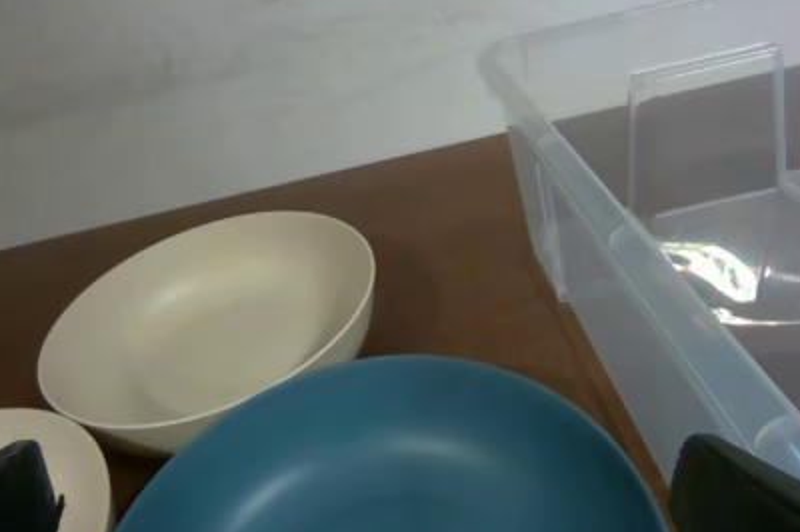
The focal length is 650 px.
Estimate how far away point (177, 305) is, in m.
0.457
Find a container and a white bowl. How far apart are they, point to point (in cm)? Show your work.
Container: pixel (757, 123), depth: about 41.3 cm
White bowl: pixel (233, 309), depth: about 45.1 cm
Gap across the image: about 36.4 cm
Depth gap = 45.1 - 41.3 = 3.8 cm
Straight-line distance = sqrt(gap across the image^2 + depth gap^2) = sqrt(36.4^2 + 3.8^2) = 36.6 cm
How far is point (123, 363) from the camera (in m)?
0.411
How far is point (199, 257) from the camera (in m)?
0.467
